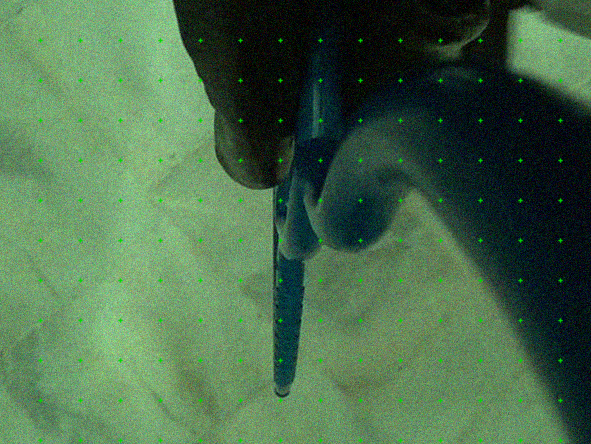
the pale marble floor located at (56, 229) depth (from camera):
62cm
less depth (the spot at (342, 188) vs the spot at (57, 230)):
the spot at (342, 188)
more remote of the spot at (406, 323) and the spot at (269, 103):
the spot at (406, 323)
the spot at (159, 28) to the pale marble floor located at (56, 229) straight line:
30cm
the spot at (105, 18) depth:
58cm
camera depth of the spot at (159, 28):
59cm
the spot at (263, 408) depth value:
67cm
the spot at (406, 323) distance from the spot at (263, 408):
24cm
